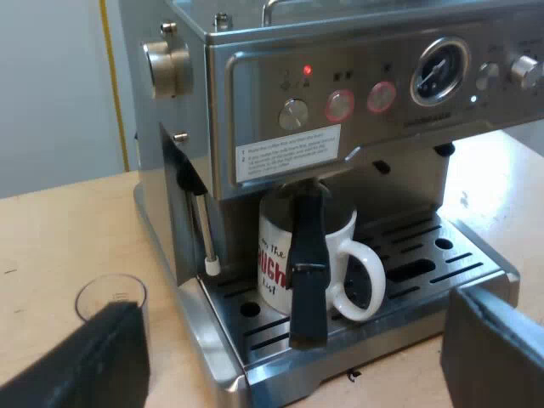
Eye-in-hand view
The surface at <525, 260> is 0.0 centimeters above the tabletop.
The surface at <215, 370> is 5.2 centimeters above the tabletop.
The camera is 41.3 centimeters above the tabletop.
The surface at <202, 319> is 5.3 centimeters above the tabletop.
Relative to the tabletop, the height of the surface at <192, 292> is 5.3 centimeters.
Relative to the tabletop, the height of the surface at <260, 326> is 5.7 centimeters.
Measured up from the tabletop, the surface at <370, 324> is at 5.5 centimeters.
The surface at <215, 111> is 28.3 centimeters above the tabletop.
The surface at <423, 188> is 8.7 centimeters above the tabletop.
